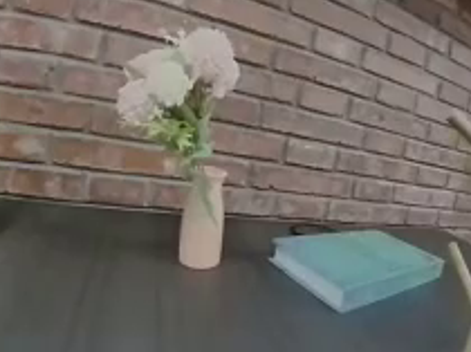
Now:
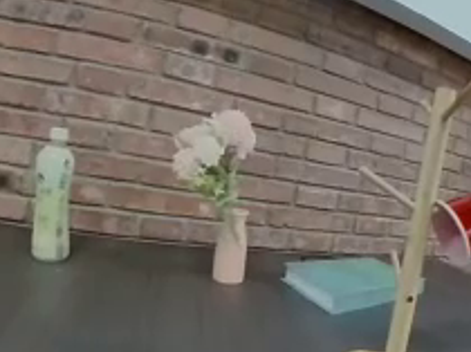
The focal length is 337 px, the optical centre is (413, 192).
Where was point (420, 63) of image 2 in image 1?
[439, 2]
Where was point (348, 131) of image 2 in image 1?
[352, 74]
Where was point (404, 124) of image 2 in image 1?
[417, 72]
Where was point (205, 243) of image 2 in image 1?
[171, 208]
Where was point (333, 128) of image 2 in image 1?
[333, 70]
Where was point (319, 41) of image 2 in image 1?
out of view
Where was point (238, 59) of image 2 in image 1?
out of view
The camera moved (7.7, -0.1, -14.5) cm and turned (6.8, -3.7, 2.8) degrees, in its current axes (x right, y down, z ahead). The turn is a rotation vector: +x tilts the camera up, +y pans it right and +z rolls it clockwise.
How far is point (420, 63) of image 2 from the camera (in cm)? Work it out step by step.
Same point in image 1: (439, 2)
Lens distortion: too large to triangulate
Depth ~ 99.8 cm
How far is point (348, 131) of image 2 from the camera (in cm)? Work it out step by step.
Same point in image 1: (352, 74)
Lens distortion: too large to triangulate
Depth ~ 89.7 cm
